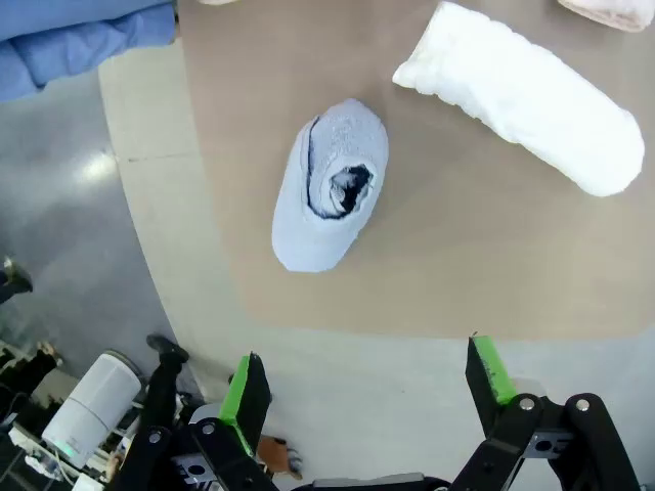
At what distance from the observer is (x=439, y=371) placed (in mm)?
1661

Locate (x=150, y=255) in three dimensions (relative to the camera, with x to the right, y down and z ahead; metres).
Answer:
(-0.876, 0.023, 1.714)

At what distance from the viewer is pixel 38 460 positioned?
277.1 centimetres

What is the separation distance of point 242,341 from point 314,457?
1196 mm

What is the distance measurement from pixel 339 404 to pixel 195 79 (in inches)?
76.34

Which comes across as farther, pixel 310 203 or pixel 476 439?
pixel 476 439

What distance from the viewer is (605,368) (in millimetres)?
1368

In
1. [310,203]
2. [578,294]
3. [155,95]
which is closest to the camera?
[310,203]

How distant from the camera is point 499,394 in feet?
0.317

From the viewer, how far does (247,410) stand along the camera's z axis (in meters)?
0.110

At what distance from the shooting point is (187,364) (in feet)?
7.000

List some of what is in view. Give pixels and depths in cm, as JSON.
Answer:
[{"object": "blue cone", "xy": [328, 188], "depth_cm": 18.0}]

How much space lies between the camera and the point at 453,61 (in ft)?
0.733

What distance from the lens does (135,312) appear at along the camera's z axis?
2.008 metres

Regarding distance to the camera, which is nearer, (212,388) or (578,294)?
(578,294)

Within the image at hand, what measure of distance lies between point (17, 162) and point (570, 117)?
2.595 metres

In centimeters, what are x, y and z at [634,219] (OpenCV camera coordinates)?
(34.1, -3.5, 30.9)

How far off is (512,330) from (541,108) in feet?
0.956
